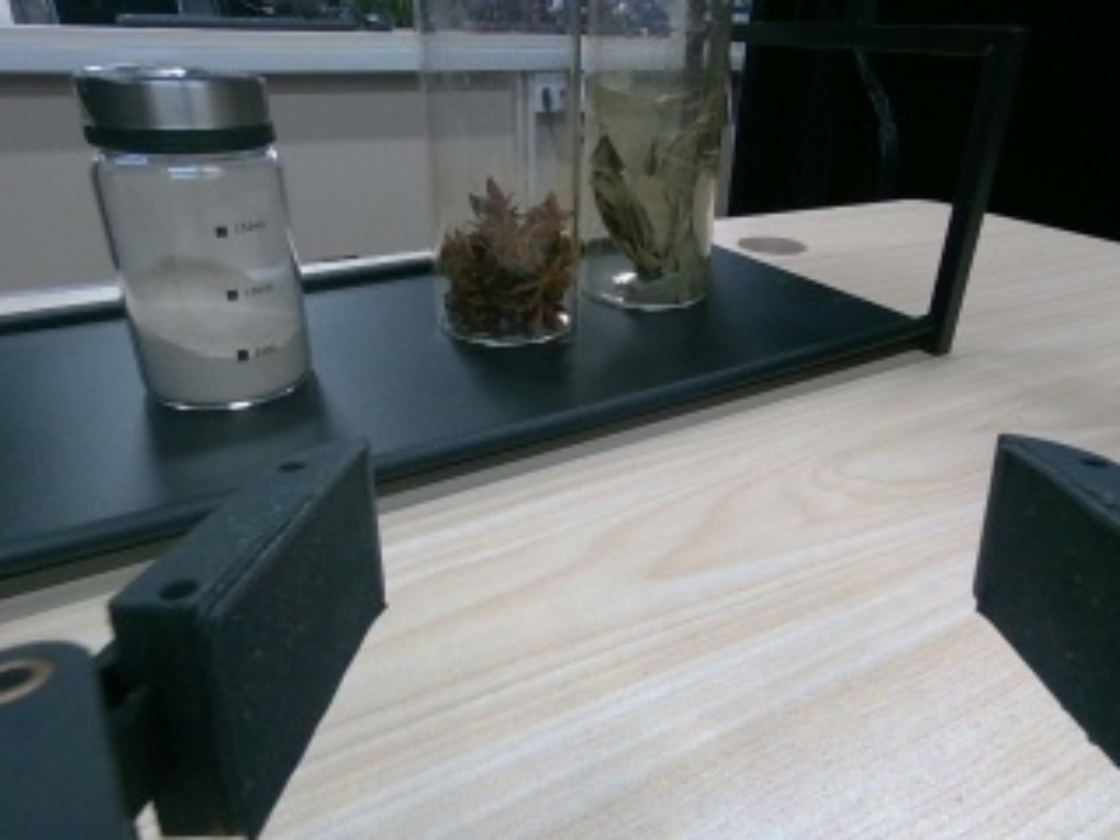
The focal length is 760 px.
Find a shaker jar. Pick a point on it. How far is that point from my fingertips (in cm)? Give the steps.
Where the fingertips would meet: at (683, 470), depth ~ 11.4 cm
Shaker jar: at (180, 131), depth ~ 22.6 cm
Ahead = object depth - fingertip depth = 22.6 - 11.4 = 11.2 cm
Right of the fingertips ~ -14.1 cm
Down from the fingertips ~ -9.4 cm
Distance = sqrt(ahead**2 + right**2 + down**2) = sqrt(11.2**2 + (-14.1)**2 + (-9.4)**2) = 20.3 cm
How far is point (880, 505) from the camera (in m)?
0.240
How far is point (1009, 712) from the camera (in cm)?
16.6
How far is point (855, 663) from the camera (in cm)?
17.9
